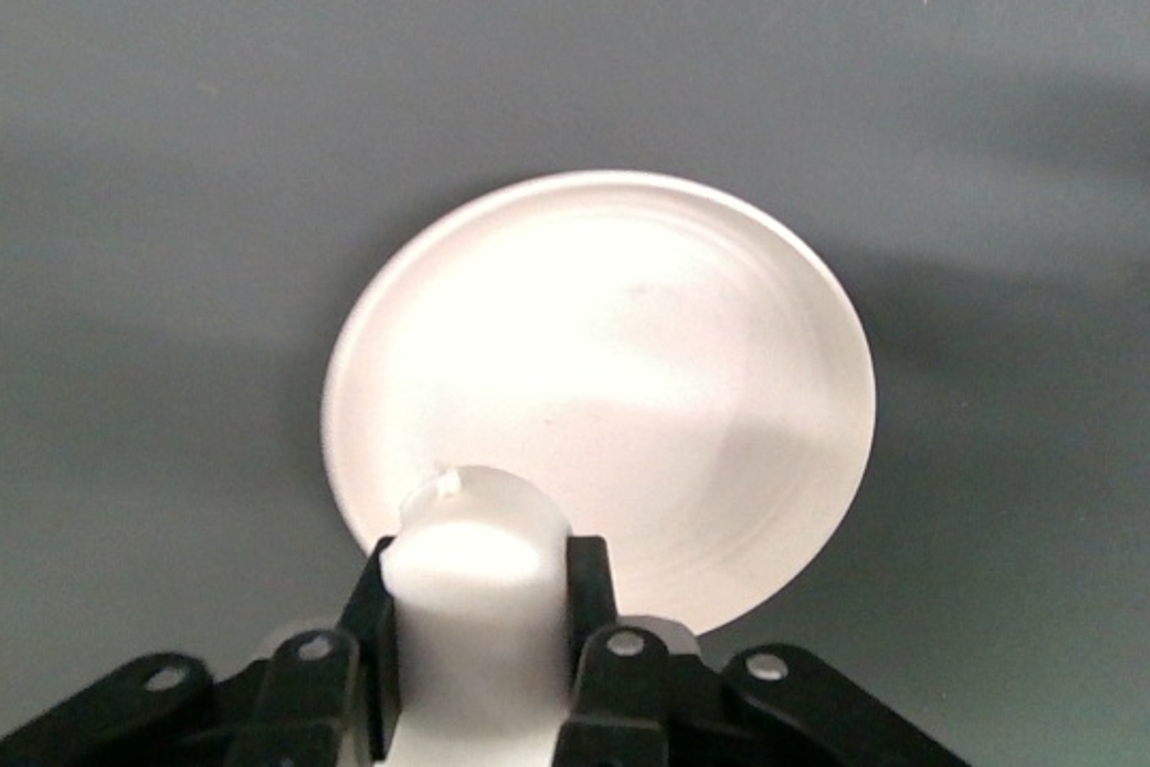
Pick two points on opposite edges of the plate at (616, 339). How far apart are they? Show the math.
Physical span ≈ 19.1 cm
Opposite edges: (347, 319), (868, 450)
Span in the image = √((868 − 347)² + (450 − 319)²) = 537 px
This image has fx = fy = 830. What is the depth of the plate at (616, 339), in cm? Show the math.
Depth = focal length × physical span / span in the image = 830 × 19.1 / 537 = 29.5 cm
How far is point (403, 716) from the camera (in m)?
0.141
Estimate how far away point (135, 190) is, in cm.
28.8
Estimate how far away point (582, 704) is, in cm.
10.4
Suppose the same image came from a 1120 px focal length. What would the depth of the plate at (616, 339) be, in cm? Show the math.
Depth = focal length × physical span / span in the image = 1120 × 19.1 / 537 = 39.8 cm
